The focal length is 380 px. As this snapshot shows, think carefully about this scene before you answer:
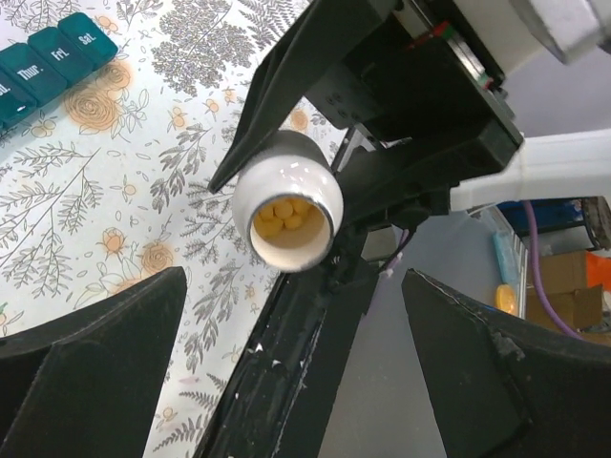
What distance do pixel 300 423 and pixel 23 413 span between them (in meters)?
0.357

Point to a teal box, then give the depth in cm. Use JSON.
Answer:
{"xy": [52, 59], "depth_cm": 28.0}

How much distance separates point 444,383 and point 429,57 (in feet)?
0.382

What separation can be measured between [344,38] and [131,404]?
0.139 meters

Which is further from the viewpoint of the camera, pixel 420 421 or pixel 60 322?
pixel 420 421

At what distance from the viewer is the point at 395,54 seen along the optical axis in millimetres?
152

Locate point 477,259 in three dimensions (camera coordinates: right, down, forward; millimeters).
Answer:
(345, 51, 714)

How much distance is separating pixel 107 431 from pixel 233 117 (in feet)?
1.194

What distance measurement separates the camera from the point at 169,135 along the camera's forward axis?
1.164ft

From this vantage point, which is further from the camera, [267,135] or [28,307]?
[28,307]

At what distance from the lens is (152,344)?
117 mm

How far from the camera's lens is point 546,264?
6.704 feet

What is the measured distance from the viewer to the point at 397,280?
53.8 cm

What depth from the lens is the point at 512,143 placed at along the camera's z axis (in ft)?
0.493

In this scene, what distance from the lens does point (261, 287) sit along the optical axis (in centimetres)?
38.4

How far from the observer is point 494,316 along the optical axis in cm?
9.4

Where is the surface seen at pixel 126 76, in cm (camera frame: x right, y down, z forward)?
(-15.7, -14.2, 33.9)

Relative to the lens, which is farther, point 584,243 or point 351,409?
point 584,243
